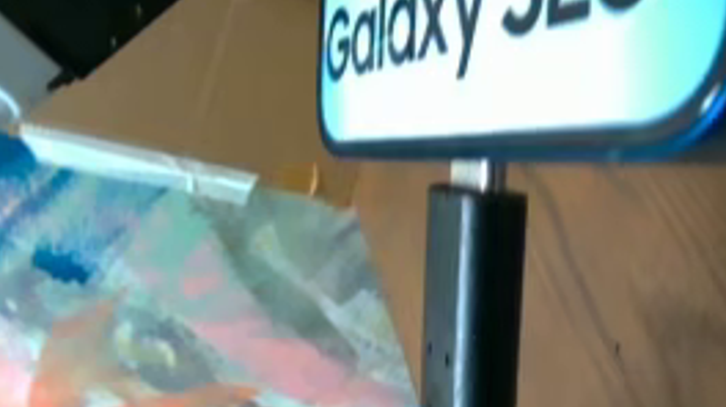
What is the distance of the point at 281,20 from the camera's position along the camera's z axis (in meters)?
0.859

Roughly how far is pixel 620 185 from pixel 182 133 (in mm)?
516

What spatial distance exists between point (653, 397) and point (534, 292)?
0.141 metres

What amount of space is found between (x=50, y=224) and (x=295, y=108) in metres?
0.282

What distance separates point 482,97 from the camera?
0.076m

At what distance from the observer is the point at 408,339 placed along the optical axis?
2.465 feet

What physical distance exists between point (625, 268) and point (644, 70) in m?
0.456

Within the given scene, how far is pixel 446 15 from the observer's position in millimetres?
83

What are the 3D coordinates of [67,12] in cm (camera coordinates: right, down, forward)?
(-7.1, -4.6, 22.4)

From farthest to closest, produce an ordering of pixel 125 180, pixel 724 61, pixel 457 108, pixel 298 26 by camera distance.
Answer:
pixel 125 180 → pixel 298 26 → pixel 457 108 → pixel 724 61

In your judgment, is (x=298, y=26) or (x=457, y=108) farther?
(x=298, y=26)

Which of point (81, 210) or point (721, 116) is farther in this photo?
point (81, 210)

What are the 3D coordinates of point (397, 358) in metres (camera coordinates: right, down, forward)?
(0.046, 0.195, 1.119)

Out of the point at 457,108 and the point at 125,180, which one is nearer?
the point at 457,108

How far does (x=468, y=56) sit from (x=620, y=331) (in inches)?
17.15

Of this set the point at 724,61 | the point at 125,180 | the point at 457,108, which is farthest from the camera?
the point at 125,180

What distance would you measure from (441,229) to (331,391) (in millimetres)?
1067

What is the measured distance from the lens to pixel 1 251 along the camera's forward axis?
95.8 cm

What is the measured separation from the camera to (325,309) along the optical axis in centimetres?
106.7

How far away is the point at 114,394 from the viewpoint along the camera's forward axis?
1.073 meters

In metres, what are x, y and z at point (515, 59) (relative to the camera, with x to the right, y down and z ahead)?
(0.012, -0.012, 0.071)

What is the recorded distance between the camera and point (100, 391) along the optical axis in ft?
3.504

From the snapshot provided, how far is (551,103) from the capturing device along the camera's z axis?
0.066m
